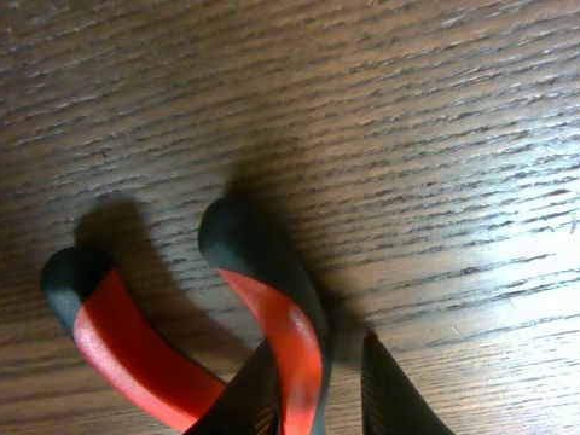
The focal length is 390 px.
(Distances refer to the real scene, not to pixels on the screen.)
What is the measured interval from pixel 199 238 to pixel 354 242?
0.031 meters

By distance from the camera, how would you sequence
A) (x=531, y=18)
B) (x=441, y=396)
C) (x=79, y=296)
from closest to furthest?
(x=531, y=18)
(x=79, y=296)
(x=441, y=396)

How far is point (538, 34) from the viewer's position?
0.189 feet

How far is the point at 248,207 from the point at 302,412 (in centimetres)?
4.8

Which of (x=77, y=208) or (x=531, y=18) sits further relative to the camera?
(x=77, y=208)

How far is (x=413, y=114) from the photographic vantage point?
66mm

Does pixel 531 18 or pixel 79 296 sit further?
pixel 79 296

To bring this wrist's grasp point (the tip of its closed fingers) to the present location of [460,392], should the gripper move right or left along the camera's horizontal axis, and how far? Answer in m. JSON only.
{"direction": "right", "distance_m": 0.038}

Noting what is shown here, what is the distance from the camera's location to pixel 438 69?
6.2 cm

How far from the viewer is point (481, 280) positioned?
8.2cm

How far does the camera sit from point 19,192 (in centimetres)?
8.0

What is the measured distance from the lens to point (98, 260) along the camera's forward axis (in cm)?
8.4

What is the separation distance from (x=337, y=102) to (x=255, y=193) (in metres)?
0.023

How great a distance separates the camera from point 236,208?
0.246 feet

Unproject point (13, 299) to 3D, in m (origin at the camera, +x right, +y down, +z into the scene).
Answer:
(-0.063, 0.019, 0.095)

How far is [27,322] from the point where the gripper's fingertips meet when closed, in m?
0.071

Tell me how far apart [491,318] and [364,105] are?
5.9 centimetres

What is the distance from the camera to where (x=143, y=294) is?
91mm

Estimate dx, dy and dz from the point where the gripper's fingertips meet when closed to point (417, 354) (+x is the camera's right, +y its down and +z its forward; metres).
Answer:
(0.024, 0.000, 0.000)

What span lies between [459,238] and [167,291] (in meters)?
0.064

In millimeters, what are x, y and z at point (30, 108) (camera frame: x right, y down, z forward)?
(-45, -19, 71)

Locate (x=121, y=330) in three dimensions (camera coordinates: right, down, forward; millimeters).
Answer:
(-35, 24, 85)

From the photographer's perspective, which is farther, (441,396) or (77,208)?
(441,396)

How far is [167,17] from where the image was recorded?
2.43 inches

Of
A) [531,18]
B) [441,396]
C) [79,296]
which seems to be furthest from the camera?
[441,396]

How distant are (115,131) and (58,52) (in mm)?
14
